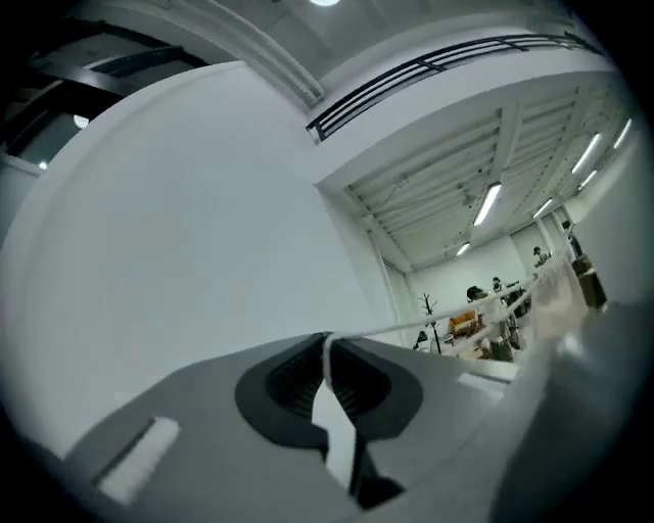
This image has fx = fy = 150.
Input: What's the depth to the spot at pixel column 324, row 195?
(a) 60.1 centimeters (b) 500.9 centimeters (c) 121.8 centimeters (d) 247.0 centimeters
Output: c
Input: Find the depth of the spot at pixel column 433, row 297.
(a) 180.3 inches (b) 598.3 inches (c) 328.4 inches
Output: a
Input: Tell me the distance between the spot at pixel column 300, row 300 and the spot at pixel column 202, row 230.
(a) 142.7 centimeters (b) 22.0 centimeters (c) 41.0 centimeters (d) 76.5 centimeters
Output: c
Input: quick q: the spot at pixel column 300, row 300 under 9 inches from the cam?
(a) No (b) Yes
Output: a
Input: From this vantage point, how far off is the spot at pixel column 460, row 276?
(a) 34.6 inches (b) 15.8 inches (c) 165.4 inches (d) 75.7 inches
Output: c
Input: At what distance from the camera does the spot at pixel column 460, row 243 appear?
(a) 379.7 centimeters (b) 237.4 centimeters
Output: a
